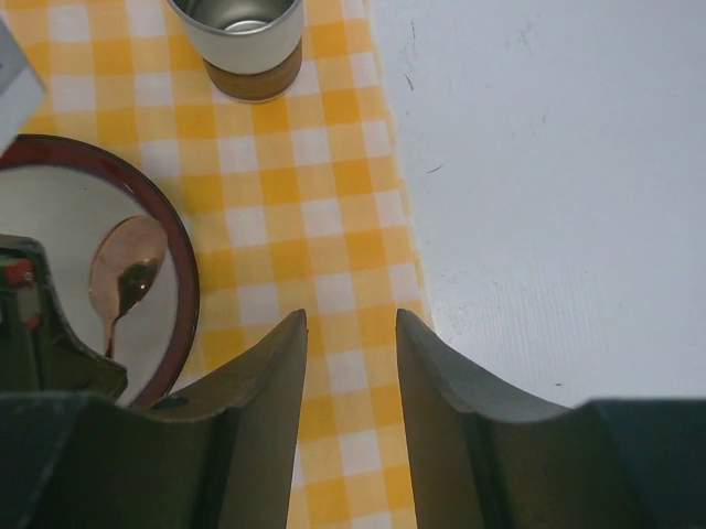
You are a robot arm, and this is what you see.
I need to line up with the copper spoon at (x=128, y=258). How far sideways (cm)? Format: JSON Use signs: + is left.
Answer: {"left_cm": 11.8}
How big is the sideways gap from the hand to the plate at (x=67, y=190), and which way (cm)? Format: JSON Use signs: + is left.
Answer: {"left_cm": 18.0}
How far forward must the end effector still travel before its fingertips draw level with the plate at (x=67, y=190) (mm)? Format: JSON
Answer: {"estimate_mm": 129}
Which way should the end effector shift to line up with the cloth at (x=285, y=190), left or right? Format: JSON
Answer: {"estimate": "left"}
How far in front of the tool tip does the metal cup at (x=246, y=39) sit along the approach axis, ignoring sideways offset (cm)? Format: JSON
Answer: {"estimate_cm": 15.7}
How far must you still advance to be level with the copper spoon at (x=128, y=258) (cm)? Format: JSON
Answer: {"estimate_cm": 6.7}
